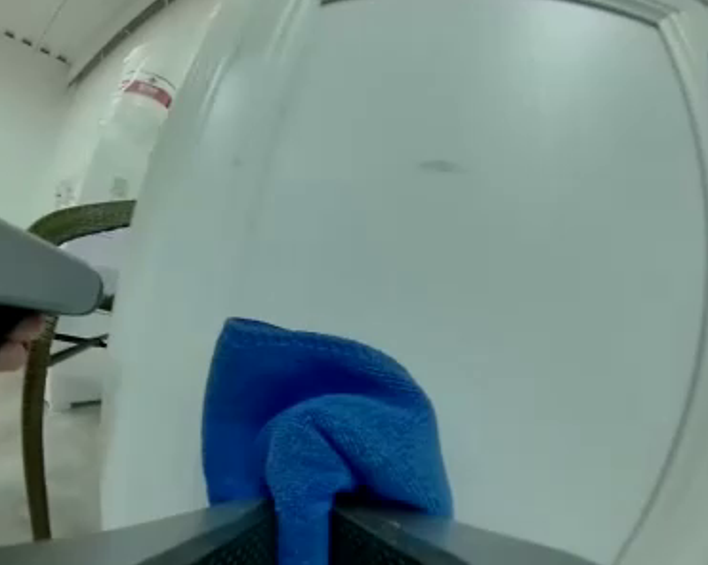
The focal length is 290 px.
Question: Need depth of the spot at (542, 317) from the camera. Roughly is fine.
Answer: Roughly 4 inches.

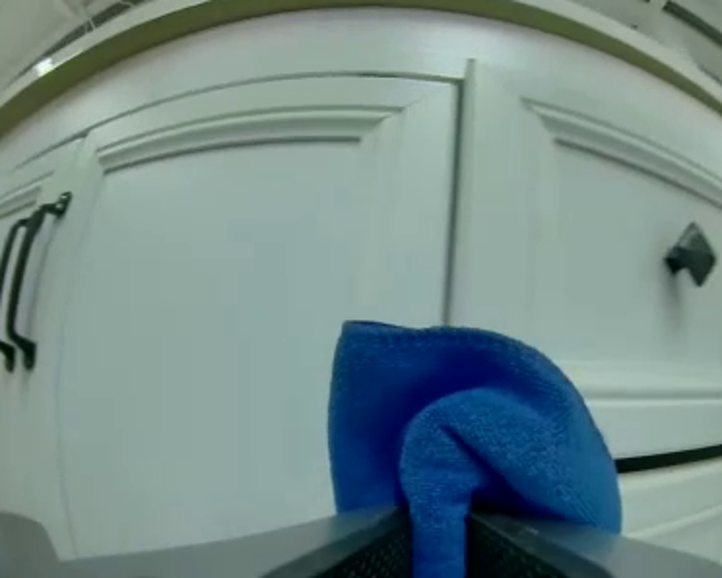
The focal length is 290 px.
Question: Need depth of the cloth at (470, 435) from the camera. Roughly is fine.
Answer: Roughly 3 inches.

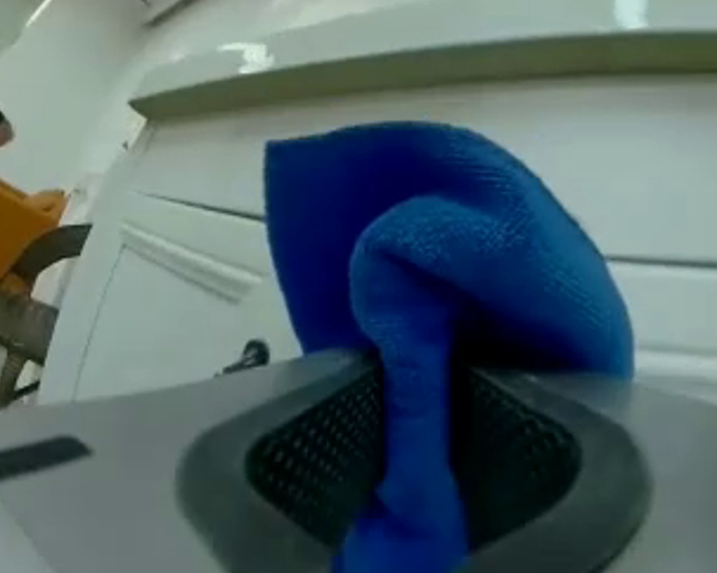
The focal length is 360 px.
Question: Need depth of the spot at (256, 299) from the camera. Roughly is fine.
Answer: Roughly 8 inches.

